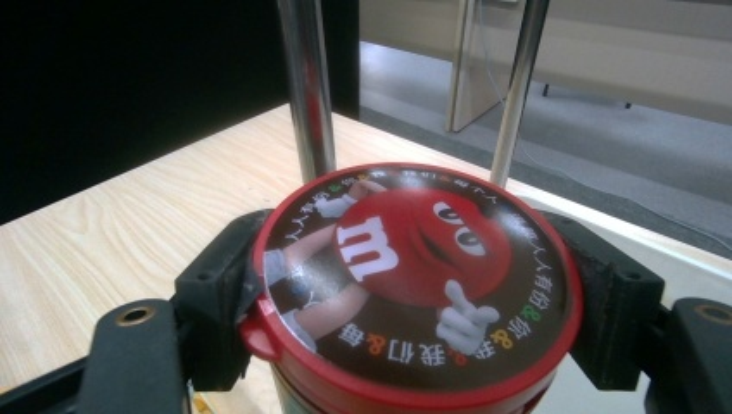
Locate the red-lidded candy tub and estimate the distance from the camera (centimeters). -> (413, 285), 7.1 cm
